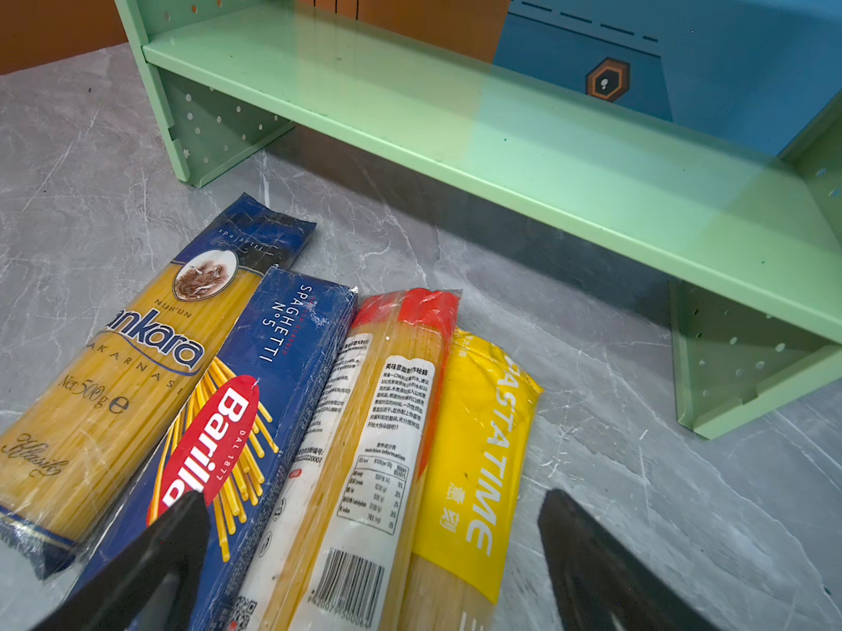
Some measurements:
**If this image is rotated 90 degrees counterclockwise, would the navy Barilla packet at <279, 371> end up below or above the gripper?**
below

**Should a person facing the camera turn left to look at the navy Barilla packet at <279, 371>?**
no

